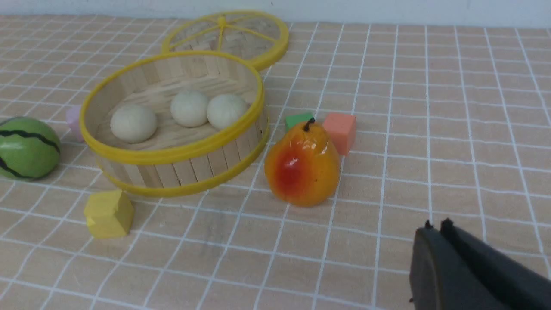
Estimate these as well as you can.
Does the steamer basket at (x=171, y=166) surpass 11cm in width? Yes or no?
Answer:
yes
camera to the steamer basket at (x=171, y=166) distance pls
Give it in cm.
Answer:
41.8cm
